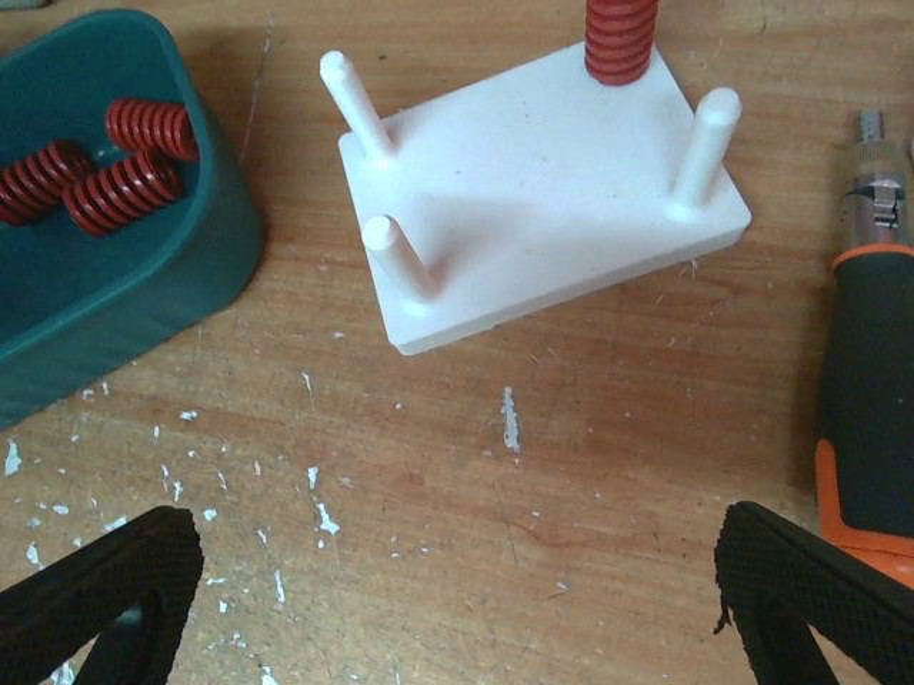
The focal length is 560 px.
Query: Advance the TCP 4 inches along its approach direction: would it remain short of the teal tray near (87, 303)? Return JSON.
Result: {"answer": true}
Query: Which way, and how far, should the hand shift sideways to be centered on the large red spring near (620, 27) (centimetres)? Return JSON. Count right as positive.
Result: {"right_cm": 7}
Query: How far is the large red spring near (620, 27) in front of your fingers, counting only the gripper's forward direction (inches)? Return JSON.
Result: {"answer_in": 8}
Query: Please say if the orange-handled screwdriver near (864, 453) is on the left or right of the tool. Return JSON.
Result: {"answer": "right"}
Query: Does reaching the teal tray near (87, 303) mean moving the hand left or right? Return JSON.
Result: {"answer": "left"}
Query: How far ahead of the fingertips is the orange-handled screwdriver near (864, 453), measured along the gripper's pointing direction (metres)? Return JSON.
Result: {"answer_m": 0.07}
